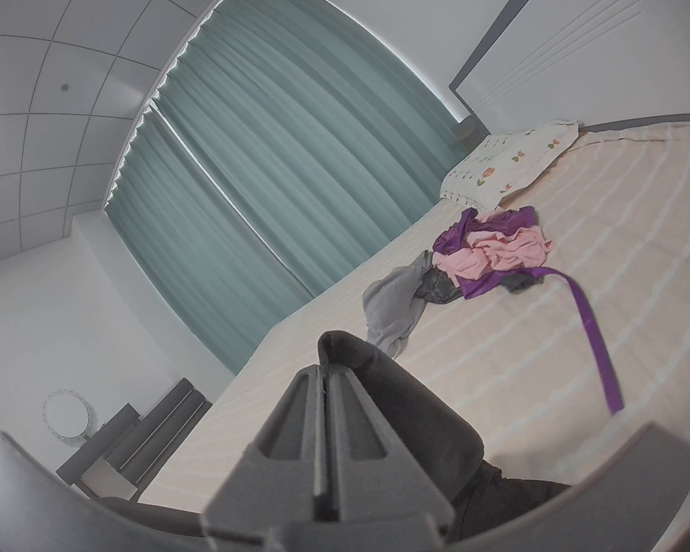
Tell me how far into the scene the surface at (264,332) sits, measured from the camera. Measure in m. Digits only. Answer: 2.28
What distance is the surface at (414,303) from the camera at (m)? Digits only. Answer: 0.60
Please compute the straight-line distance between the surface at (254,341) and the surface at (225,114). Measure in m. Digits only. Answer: 2.18
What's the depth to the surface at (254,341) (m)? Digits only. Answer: 2.35
